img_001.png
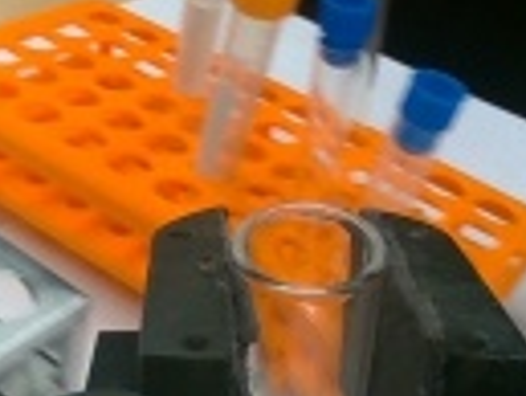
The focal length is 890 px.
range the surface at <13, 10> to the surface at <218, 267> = 52.1 centimetres.
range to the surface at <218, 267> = 9.5 centimetres.
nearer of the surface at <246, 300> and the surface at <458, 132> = The surface at <246, 300>.
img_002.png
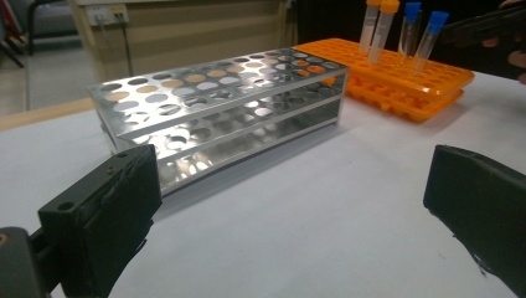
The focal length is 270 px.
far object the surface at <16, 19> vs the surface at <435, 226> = The surface at <16, 19>.
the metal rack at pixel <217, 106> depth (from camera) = 21.4 centimetres.
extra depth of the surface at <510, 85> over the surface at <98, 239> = 39.7 centimetres.
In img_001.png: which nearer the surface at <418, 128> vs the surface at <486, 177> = The surface at <418, 128>.
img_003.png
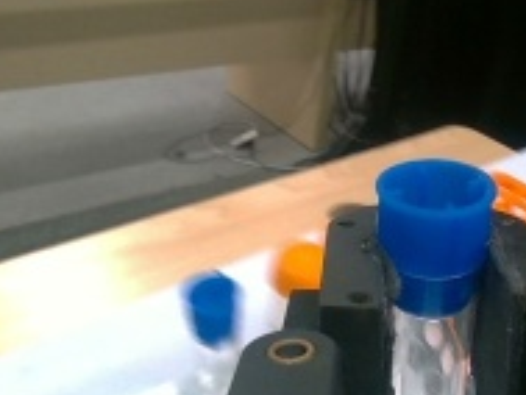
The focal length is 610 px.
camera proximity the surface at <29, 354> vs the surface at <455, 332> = The surface at <455, 332>.
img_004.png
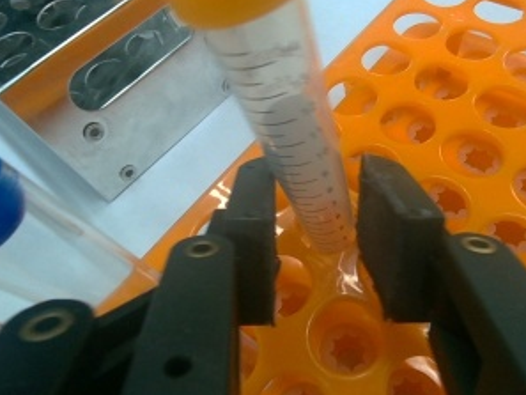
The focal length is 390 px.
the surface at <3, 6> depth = 16.1 centimetres.
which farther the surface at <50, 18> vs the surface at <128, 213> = The surface at <128, 213>.
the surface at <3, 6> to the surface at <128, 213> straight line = 9.8 centimetres.
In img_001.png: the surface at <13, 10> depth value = 57.5 centimetres.
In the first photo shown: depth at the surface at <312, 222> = 9.8 centimetres.
